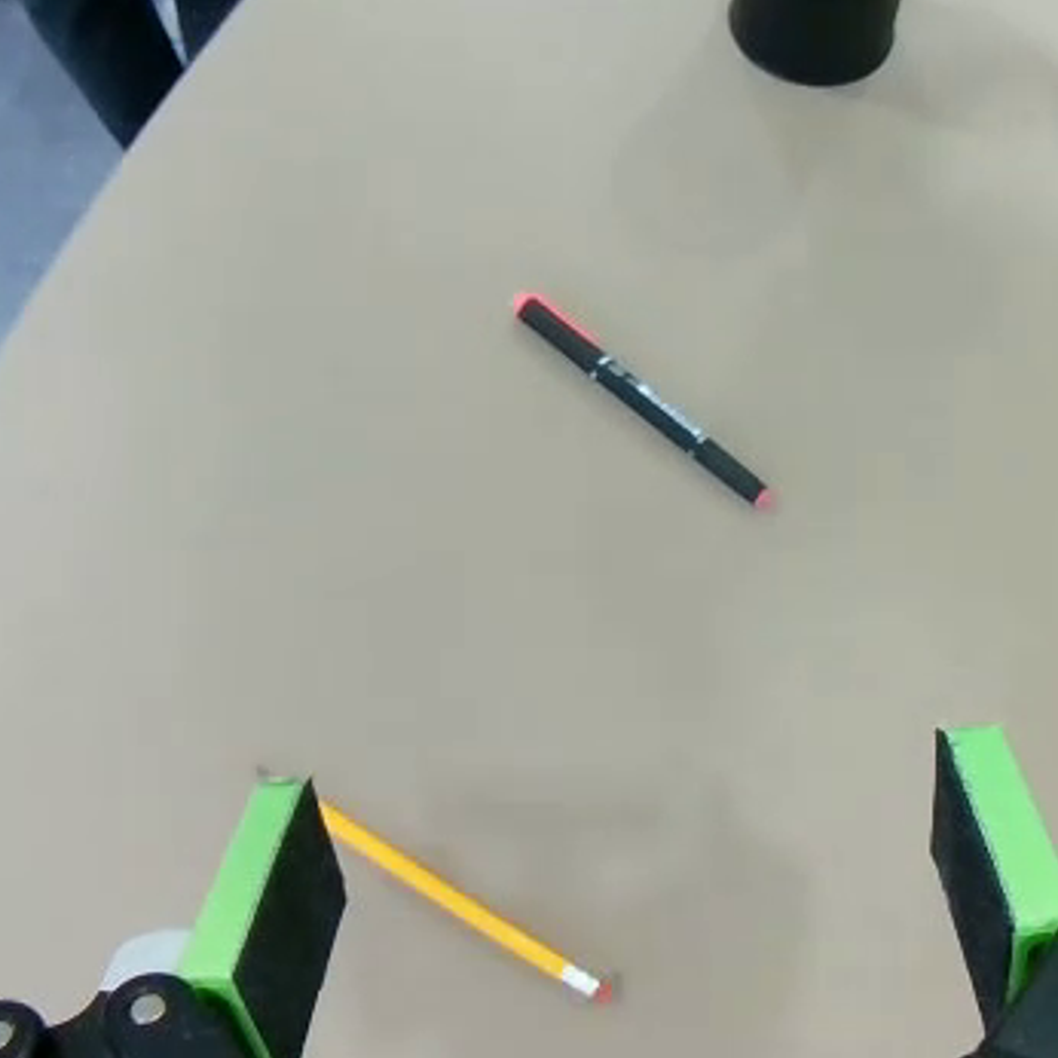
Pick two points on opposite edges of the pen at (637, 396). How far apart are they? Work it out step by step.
Physical span ≈ 13.7 cm
Edge pixels: (518, 297), (769, 506)
Apparent span = √((769 − 518)² + (506 − 297)²) = 327 px
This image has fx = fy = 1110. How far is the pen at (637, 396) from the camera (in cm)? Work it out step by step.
Distance = focal length × physical span ÷ apparent span = 1110 × 13.7 ÷ 327 = 46.5 cm
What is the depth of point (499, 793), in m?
0.413
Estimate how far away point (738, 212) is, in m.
0.483
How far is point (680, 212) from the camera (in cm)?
48.4
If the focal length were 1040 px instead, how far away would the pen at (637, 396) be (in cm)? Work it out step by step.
Distance = focal length × physical span ÷ apparent span = 1040 × 13.7 ÷ 327 = 43.6 cm
